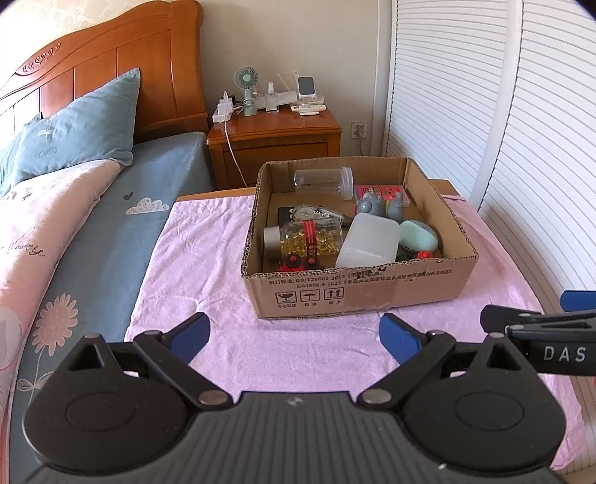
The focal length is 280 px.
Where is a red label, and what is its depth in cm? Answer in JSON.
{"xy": [309, 224], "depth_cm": 32.5}
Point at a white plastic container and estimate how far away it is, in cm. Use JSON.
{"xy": [371, 242], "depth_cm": 30.8}
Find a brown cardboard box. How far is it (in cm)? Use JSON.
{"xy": [330, 291], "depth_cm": 27.4}
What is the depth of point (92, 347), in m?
0.075
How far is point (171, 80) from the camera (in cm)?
86.0
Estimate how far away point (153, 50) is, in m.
0.784
